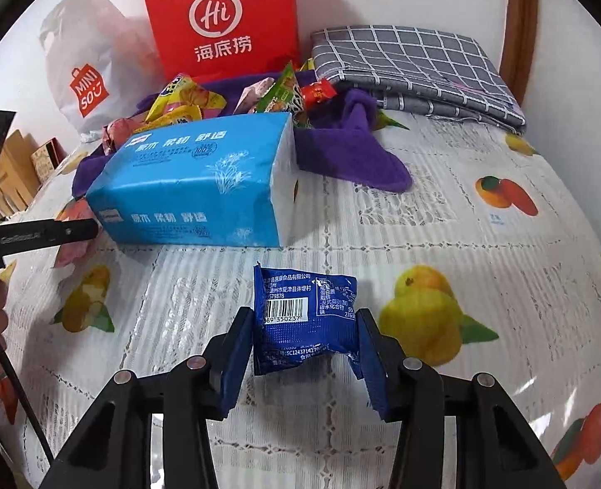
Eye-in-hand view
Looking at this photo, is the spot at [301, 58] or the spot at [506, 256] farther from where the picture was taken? the spot at [301, 58]
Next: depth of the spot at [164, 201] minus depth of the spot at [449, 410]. 85 millimeters
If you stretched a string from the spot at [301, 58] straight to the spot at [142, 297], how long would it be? 425 millimeters
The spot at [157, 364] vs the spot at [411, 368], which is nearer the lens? the spot at [411, 368]
